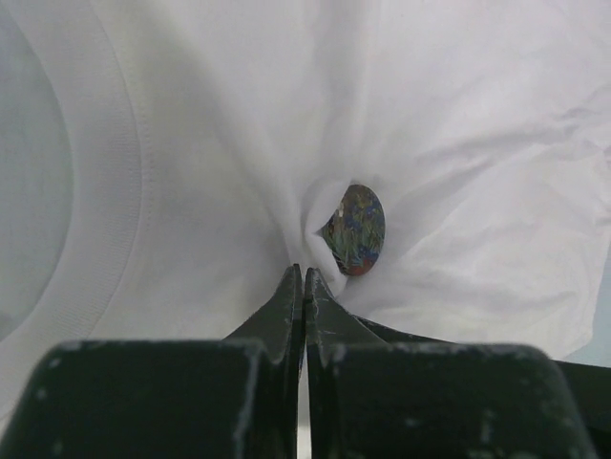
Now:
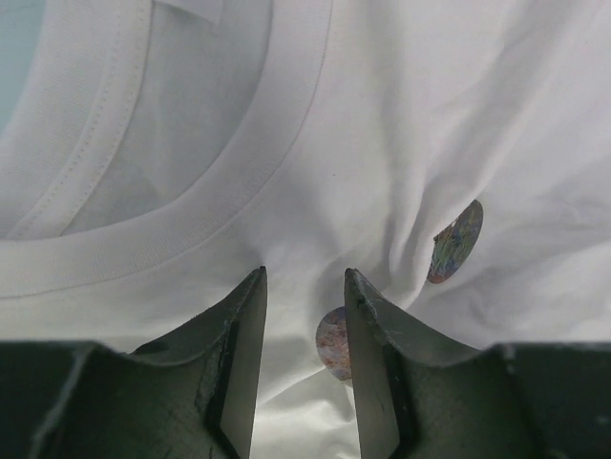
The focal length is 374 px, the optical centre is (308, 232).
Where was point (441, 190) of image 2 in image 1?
[319, 189]
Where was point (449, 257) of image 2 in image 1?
[357, 246]
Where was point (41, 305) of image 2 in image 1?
out of view
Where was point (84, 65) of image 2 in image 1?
out of view
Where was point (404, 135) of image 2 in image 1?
[257, 151]
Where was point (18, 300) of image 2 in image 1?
out of view
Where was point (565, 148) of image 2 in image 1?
[427, 104]
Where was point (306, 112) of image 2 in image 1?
[139, 168]
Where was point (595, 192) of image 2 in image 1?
[473, 133]
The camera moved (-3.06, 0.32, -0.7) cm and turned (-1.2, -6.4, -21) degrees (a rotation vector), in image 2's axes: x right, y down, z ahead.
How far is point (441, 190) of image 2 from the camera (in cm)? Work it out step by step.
In image 1: (319, 189)
Lens distortion: small
Corrected for the turn = (319, 189) rotated by (1.2, 6.4, 21) degrees = (377, 195)
Parallax in x = 377 − 441 = -64 px
Pixels from centre = 377 − 308 = 69 px
Depth = (focal length × move right − pixels from centre × move ahead) ÷ parallax = (374 × (-3.06) − 69 × (-0.7)) ÷ (-64) = (-1144.44 − (-48.3)) ÷ (-64) = -1096.14 ÷ (-64) = 17.1 cm
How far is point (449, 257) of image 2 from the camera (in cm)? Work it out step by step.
In image 1: (357, 246)
Lens distortion: small
Corrected for the turn = (357, 246) rotated by (1.2, 6.4, 21) degrees = (392, 263)
Parallax in x = 392 − 449 = -57 px
Pixels from centre = 392 − 308 = 84 px
Depth = (focal length × move right − pixels from centre × move ahead) ÷ parallax = (374 × (-3.06) − 84 × (-0.7)) ÷ (-57) = (-1144.44 − (-58.8)) ÷ (-57) = -1085.64 ÷ (-57) = 19.0 cm
